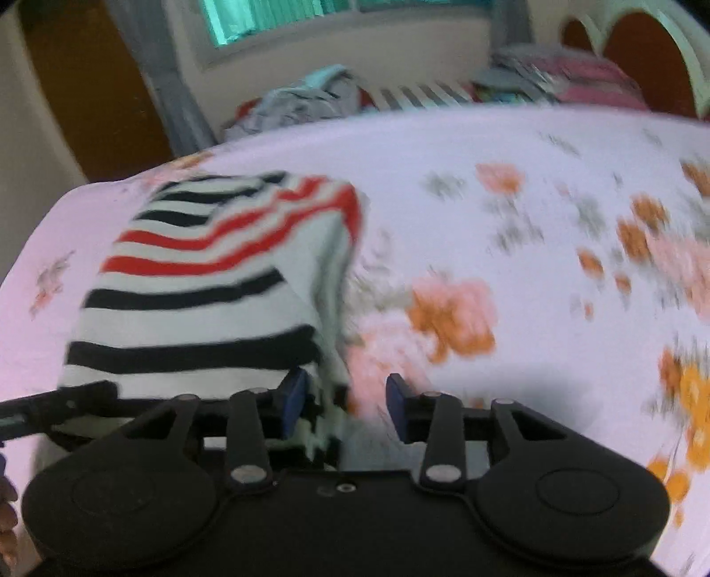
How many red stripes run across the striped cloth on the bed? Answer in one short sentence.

There are two red stripes on the cloth.

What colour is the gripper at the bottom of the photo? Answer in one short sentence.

The gripper is black.

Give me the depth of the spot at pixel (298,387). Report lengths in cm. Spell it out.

eleven centimetres

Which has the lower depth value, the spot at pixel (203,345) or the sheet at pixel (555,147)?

the spot at pixel (203,345)

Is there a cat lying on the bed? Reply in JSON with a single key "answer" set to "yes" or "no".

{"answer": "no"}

